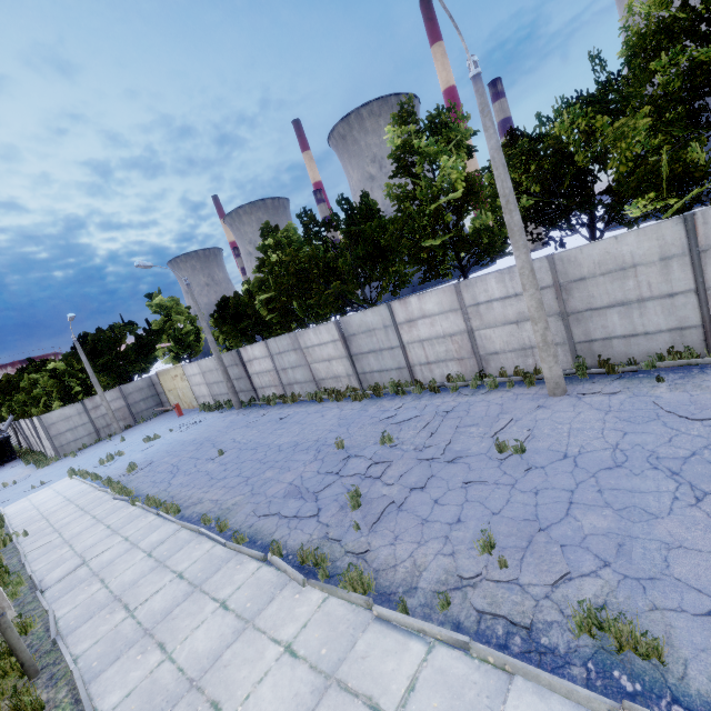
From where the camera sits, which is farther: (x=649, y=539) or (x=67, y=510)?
(x=67, y=510)

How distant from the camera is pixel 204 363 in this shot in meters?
25.9

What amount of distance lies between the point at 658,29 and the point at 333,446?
16.2m

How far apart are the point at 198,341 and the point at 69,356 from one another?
1077cm

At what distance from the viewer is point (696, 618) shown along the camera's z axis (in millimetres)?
3904

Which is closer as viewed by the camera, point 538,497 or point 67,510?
point 538,497

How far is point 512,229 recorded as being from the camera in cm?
927

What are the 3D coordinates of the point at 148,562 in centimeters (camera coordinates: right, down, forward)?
(-516, 516, 886)

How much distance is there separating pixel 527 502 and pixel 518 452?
1654 millimetres

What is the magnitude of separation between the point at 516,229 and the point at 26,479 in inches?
1327

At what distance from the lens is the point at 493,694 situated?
3857 millimetres

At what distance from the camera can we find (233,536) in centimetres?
815

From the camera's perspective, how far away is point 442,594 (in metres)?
4.96

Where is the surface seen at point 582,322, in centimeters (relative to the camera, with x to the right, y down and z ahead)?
(679, -98, 1062)

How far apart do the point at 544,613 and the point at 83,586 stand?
1041 cm

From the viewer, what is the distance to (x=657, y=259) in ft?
29.8

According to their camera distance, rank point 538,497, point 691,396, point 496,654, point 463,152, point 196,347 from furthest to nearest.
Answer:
point 196,347 > point 463,152 > point 691,396 > point 538,497 > point 496,654

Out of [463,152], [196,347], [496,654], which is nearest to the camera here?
[496,654]

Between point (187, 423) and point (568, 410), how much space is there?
23087 millimetres

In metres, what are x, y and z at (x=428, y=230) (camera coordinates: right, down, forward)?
(3.10, -5.33, 15.16)

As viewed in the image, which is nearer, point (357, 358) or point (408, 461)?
point (408, 461)

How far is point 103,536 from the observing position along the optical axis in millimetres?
11297

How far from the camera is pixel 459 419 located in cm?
1062
